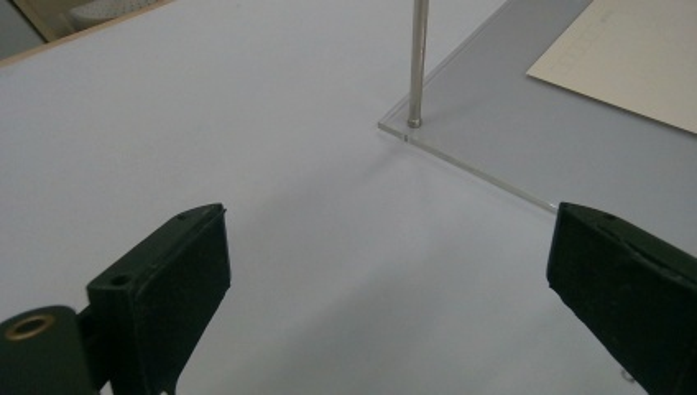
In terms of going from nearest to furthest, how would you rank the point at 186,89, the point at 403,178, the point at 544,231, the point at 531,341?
the point at 531,341
the point at 544,231
the point at 403,178
the point at 186,89

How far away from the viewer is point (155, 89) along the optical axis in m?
0.246

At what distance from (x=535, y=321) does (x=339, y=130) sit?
132mm

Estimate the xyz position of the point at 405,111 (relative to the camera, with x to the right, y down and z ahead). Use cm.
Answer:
(3.2, -5.0, 20.5)

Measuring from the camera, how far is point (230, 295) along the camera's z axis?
0.490 ft

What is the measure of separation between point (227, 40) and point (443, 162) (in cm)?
20.0

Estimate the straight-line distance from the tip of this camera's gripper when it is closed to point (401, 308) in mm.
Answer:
45

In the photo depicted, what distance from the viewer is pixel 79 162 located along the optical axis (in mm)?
210

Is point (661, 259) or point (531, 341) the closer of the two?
point (661, 259)

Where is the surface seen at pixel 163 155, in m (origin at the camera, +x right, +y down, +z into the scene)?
(-0.107, -0.024, 0.205)

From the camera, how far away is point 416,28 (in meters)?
0.154

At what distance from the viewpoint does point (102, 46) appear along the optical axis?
0.954 feet

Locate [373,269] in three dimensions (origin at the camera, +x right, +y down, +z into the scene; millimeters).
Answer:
(10, 30, 150)

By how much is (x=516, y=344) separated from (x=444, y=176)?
8.0 cm

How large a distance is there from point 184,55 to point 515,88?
9.20 inches

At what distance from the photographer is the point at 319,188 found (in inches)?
7.03

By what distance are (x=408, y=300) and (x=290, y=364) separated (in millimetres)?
51

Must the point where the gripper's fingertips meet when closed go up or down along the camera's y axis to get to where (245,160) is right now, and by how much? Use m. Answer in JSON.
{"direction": "up", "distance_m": 0.028}

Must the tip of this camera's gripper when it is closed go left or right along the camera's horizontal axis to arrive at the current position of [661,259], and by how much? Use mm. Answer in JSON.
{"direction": "right", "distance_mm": 48}

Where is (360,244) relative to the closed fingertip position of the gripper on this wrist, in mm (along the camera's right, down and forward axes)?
(-4, 13, 44)

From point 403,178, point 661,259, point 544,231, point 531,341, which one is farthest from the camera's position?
point 403,178

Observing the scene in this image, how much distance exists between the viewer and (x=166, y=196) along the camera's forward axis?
0.612ft

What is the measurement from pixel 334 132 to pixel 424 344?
121 millimetres

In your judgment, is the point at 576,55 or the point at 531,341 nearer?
the point at 531,341

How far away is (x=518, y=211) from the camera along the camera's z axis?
15.8 cm

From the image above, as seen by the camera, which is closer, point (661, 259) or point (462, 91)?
point (661, 259)

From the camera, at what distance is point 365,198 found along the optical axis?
6.76 inches
